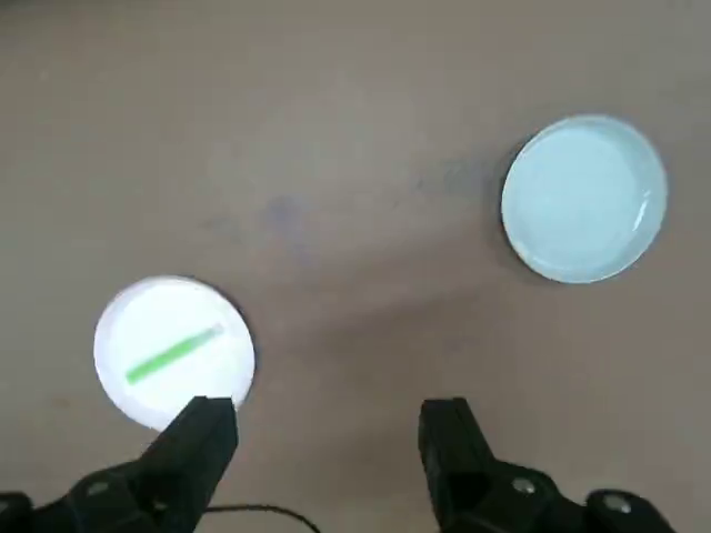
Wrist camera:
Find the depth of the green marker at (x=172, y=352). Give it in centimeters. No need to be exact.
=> approximately 50 centimeters
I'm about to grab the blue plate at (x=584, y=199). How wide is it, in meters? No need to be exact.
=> approximately 0.19 meters
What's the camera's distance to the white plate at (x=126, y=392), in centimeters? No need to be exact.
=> approximately 51 centimeters
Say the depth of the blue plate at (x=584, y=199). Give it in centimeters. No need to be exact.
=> approximately 49 centimeters
